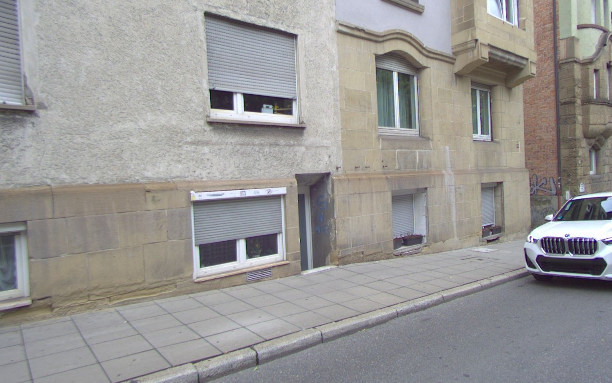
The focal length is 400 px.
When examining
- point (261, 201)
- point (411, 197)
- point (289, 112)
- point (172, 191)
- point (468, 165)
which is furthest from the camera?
point (468, 165)

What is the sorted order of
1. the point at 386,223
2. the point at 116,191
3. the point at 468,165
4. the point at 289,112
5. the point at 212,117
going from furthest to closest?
the point at 468,165
the point at 386,223
the point at 289,112
the point at 212,117
the point at 116,191

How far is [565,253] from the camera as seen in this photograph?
659cm

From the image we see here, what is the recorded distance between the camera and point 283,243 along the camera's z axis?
726cm

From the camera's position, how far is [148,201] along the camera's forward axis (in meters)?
5.70

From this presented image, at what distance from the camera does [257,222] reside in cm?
689

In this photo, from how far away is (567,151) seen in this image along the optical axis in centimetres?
1688

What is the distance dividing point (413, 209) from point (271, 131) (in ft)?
15.7

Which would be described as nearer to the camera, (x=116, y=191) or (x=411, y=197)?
(x=116, y=191)

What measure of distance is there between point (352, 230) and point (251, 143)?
283 cm

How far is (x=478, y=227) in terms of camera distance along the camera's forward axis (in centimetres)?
1134

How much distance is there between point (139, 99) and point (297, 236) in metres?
3.42

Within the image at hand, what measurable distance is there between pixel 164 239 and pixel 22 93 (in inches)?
97.6

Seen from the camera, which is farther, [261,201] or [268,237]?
[268,237]

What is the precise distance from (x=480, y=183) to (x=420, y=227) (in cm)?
273

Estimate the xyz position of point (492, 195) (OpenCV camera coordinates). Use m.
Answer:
(5.98, 0.11, 12.54)

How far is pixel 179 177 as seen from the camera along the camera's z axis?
19.9 feet

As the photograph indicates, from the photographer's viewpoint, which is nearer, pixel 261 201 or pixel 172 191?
pixel 172 191

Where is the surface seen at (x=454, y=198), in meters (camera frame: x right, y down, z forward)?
(4.01, 0.19, 10.59)

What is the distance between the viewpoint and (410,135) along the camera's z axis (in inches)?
385

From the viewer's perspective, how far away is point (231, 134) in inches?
259

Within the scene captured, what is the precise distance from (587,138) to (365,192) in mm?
14181

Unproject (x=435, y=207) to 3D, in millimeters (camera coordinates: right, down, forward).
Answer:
(3324, 391, 10057)
